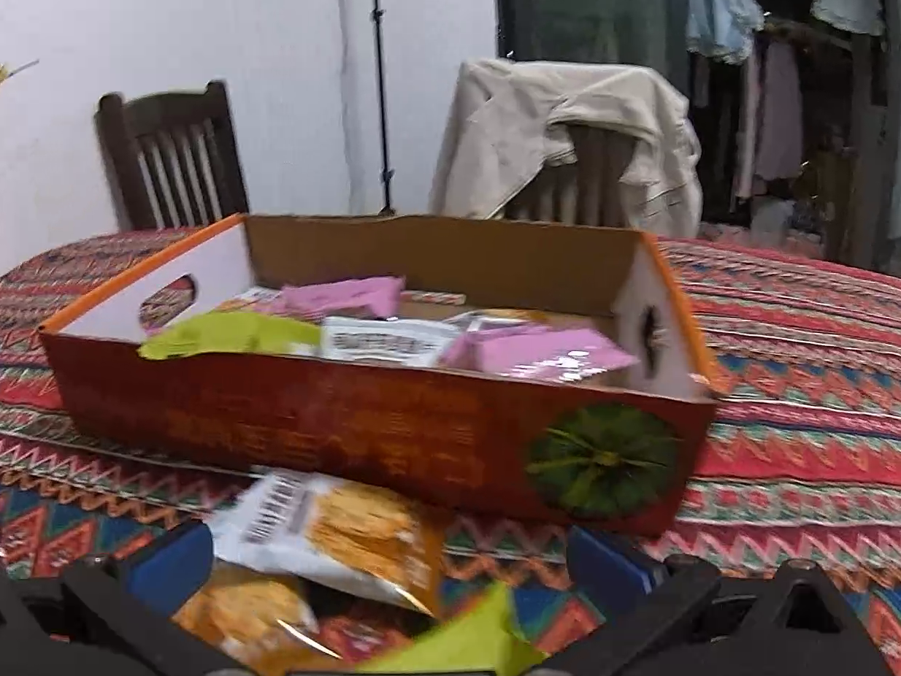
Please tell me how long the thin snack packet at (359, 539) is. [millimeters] around 81 millimeters
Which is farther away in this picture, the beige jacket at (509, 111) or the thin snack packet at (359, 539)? The beige jacket sits farther back.
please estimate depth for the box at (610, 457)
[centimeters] About 18.8 centimeters from the camera.
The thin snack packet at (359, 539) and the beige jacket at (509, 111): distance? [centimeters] I'd say 107.2 centimeters.
